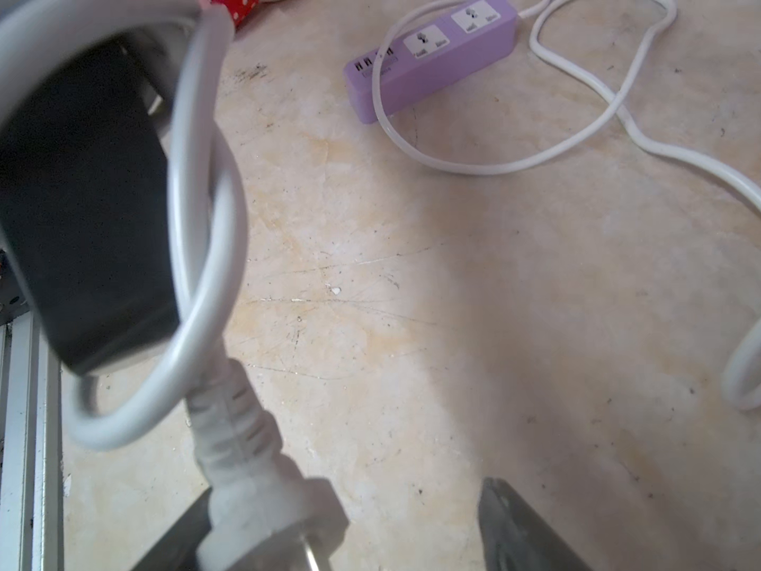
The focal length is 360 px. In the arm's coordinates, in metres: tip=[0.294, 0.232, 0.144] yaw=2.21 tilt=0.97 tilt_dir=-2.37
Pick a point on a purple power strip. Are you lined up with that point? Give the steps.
Purple power strip: pixel (434, 55)
Where the gripper would land if it went straight down: (353, 515)
Gap right in the image ~ 0.056 m
Gap up in the image ~ 0.345 m
Image right, in the arm's axes = (cos(yaw), sin(yaw)) = (cos(2.21), sin(2.21)) = (-0.597, 0.803)
Image up, in the arm's axes = (-sin(yaw), cos(yaw)) = (-0.803, -0.597)
Move = gap right * image right + gap up * image up = 0.056 * (-0.597, 0.803) + 0.345 * (-0.803, -0.597) = (-0.310, -0.161) m
Target = tip + move = (0.294, 0.232) + (-0.310, -0.161) = (-0.016, 0.071) m
Distance to move = sqrt((-0.310)**2 + (-0.161)**2) = 0.349 m
Lined up (within 0.02 m)? 0.349 >= 0.02, so no
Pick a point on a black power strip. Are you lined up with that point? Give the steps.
Black power strip: pixel (80, 219)
Where the gripper would land if it went straight down: (353, 515)
Gap right in the image ~ -0.042 m
Gap up in the image ~ 0.045 m
Image right, in the arm's axes = (cos(yaw), sin(yaw)) = (cos(2.21), sin(2.21)) = (-0.597, 0.803)
Image up, in the arm's axes = (-sin(yaw), cos(yaw)) = (-0.803, -0.597)
Move = gap right * image right + gap up * image up = -0.042 * (-0.597, 0.803) + 0.045 * (-0.803, -0.597) = (-0.011, -0.061) m
Target = tip + move = (0.294, 0.232) + (-0.011, -0.061) = (0.283, 0.171) m
Distance to move = sqrt((-0.011)**2 + (-0.061)**2) = 0.062 m
Lined up (within 0.02 m)? 0.062 >= 0.02, so no
